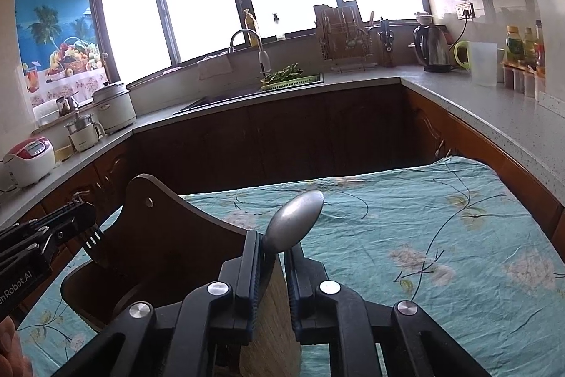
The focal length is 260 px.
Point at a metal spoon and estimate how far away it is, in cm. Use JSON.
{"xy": [295, 222], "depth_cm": 10.1}
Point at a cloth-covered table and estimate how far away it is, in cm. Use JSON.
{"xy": [429, 241], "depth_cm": 25.9}
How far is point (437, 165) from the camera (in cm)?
39.1
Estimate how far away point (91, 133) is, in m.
1.22
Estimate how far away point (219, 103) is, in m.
1.23
